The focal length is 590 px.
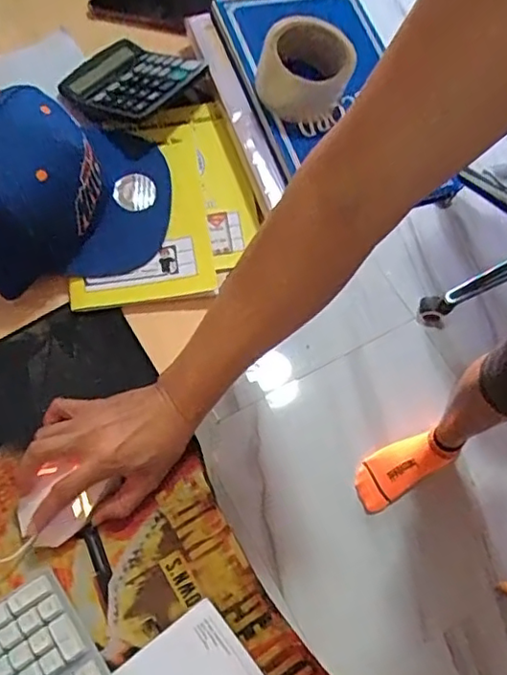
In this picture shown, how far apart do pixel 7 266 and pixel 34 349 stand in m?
0.086

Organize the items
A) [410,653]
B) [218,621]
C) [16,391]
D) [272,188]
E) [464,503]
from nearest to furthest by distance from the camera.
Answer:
[218,621] → [16,391] → [272,188] → [410,653] → [464,503]

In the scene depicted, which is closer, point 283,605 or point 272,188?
point 272,188

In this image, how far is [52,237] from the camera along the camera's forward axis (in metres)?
0.572

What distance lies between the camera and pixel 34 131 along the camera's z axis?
0.526 meters

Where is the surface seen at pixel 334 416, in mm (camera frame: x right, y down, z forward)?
(188, 187, 1411)

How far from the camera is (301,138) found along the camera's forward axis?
0.651 meters

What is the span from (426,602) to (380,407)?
433 mm

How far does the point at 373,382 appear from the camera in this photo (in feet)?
4.692

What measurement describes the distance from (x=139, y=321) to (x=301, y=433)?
84.4 centimetres

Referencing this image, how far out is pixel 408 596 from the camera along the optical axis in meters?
1.208

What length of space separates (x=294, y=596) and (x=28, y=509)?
2.827 ft

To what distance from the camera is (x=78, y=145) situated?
0.552 m

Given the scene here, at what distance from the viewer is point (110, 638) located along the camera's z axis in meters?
0.496

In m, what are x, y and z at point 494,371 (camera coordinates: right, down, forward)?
(0.338, 0.051, 0.875)

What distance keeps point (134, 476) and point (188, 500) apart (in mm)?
61

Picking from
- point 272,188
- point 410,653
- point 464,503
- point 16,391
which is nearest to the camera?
point 16,391

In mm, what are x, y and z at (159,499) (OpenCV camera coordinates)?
(-88, 151, 541)

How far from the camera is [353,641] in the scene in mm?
1160

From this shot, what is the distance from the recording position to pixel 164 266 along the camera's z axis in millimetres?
621

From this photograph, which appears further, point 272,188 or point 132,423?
point 272,188

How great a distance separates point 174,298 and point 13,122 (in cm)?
22.1

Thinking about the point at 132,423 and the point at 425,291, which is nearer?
the point at 132,423
